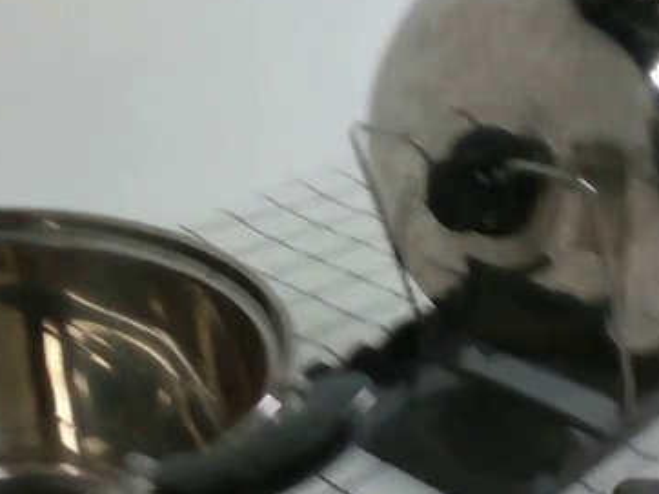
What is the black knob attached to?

The black knob is on a round, greyish metal piece that looks like a lid.

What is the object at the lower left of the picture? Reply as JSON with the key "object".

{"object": "shiny metal pot or pan"}

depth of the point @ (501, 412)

59.2 centimetres or so.

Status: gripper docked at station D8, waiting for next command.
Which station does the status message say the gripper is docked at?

The gripper is docked at station D8.

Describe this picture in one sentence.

A blurry close-up shows a shiny metal pot or pan with a dark handle, a wire grid, and a round metal piece with a black knob against a pale background.

